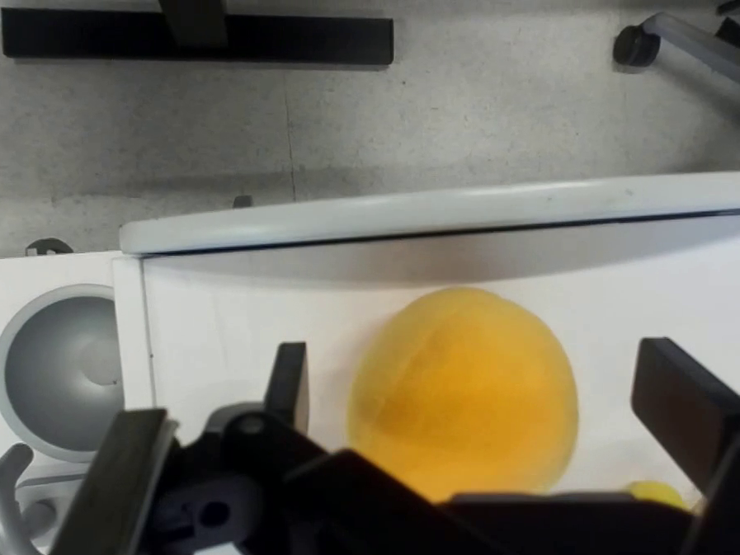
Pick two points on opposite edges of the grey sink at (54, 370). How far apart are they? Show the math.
Actual size ~ 15.5 cm
Endpoints: (47, 291), (64, 460)
Size in the image = sqrt((64 - 47)**2 + (460 - 291)**2) = 170 px
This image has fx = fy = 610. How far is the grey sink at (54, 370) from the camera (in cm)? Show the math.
Distance from the camera = focal length * actual size / size in the image = 610 * 15.5 / 170 = 55.6 cm
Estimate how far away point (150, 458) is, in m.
0.102
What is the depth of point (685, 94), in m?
1.101
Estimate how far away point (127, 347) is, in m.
0.193
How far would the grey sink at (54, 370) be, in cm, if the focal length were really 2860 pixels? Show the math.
Distance from the camera = focal length * actual size / size in the image = 2860 * 15.5 / 170 = 260.8 cm
